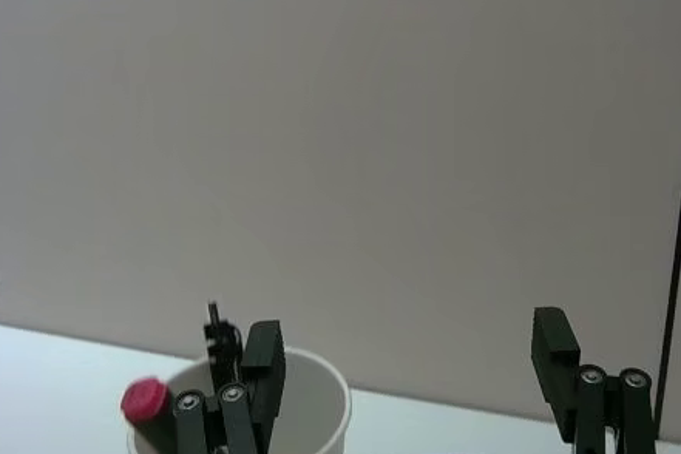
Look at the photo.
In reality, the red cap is 1.5 centimeters wide.
